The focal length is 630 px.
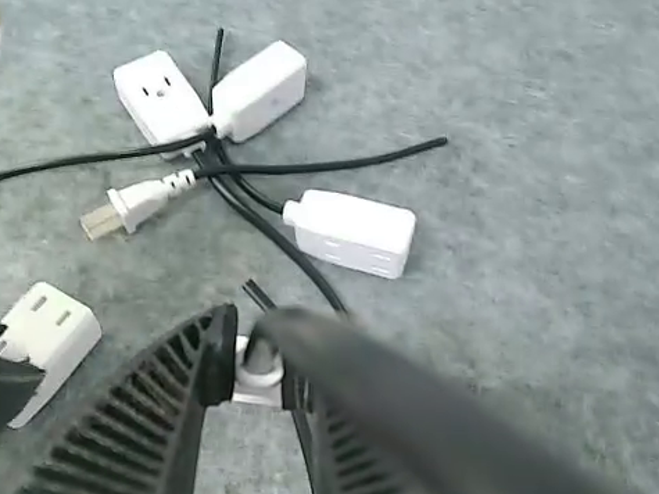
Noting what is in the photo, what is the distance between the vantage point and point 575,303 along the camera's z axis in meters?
0.28

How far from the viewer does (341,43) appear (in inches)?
14.55

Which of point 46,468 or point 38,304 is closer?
point 46,468

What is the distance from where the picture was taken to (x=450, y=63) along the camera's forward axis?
1.191ft

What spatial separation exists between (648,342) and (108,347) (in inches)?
8.98

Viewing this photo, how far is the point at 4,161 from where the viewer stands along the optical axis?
31.9 centimetres

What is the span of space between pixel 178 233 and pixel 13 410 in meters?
0.11

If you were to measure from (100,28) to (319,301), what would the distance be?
0.747 ft

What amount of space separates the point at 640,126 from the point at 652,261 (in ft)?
0.28

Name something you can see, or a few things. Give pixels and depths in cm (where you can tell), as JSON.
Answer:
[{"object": "long socket block", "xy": [353, 235], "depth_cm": 27.6}, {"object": "two-prong plug", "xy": [258, 396]}]

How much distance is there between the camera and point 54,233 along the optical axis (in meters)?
0.30

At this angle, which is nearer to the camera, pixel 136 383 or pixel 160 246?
pixel 136 383

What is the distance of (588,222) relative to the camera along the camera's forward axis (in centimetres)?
30.6

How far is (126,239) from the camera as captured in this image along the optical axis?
29.7 centimetres

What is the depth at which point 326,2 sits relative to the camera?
391 millimetres

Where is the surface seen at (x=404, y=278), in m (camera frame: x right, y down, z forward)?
(0.034, 0.014, 0.288)

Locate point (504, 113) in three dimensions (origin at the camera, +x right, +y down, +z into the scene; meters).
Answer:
(0.093, -0.072, 0.342)

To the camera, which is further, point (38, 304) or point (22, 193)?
point (22, 193)
